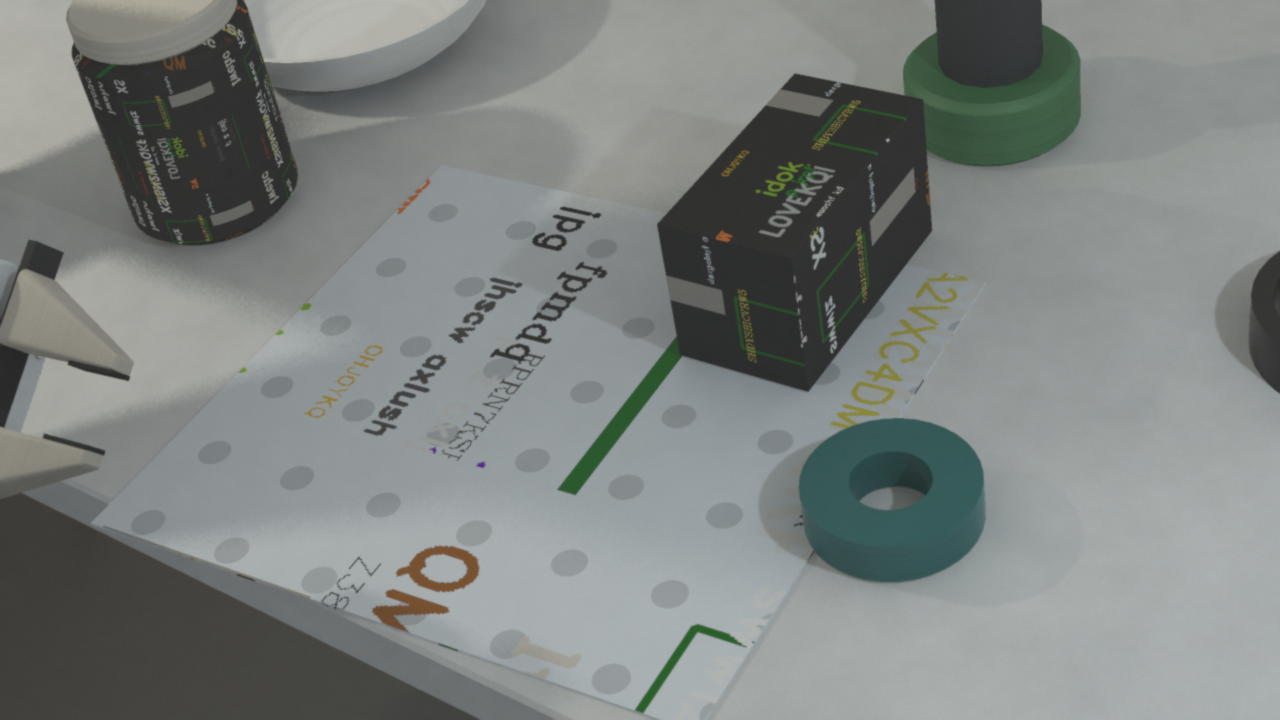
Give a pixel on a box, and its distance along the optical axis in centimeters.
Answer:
(798, 229), 81.7 centimeters

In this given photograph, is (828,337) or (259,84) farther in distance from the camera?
(259,84)

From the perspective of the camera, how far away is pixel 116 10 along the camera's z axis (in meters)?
0.94

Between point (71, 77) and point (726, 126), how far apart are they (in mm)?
389

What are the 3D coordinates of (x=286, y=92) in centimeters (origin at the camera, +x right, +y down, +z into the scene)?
(-19.0, -14.4, 110.0)

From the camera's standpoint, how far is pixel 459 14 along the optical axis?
3.467 ft

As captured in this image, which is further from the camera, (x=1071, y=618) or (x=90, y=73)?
(x=90, y=73)

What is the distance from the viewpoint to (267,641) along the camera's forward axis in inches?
77.34

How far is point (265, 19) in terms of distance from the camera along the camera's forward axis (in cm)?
114.2

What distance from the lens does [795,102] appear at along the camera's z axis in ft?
2.91

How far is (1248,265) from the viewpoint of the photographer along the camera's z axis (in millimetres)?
873

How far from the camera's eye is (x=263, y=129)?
98.2cm

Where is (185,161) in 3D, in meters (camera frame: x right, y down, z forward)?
(-0.214, -0.094, 0.963)

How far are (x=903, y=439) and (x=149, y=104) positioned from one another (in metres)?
0.39

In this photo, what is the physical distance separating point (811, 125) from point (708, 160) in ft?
0.42

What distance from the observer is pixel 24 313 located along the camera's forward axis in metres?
0.75

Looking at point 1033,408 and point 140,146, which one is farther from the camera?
point 140,146

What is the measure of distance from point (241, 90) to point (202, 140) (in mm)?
30
